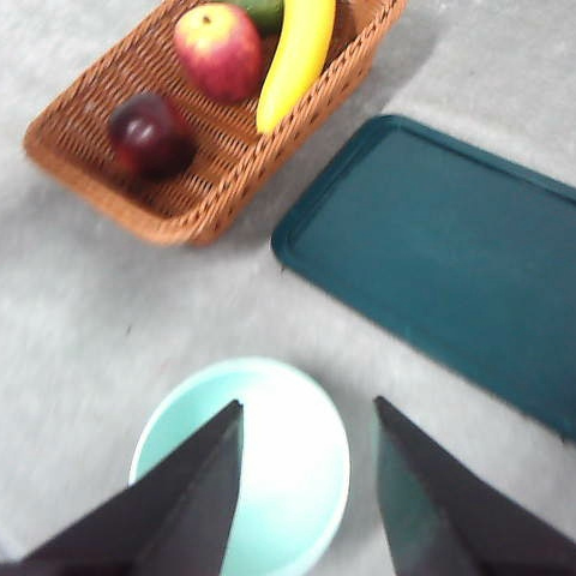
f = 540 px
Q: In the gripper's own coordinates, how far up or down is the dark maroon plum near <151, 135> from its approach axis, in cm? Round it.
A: 3 cm up
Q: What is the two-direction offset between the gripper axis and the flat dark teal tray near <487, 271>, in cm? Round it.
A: 12 cm right; 5 cm down
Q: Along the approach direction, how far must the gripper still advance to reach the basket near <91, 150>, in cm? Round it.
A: 37 cm
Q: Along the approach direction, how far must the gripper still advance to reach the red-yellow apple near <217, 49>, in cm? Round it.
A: 36 cm
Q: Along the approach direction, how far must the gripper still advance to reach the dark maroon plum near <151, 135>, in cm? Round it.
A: 32 cm
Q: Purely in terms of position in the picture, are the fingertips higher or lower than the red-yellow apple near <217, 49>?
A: lower
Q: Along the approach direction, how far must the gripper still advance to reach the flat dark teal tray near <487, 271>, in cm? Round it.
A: 24 cm
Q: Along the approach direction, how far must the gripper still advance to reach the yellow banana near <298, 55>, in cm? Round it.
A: 35 cm
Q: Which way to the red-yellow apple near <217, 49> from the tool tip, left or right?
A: left
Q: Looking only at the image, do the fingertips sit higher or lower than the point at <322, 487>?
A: higher
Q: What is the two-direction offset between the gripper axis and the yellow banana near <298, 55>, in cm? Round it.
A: 1 cm left; 9 cm up
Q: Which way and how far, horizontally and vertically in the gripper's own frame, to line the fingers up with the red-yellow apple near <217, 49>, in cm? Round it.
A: 7 cm left; 9 cm up
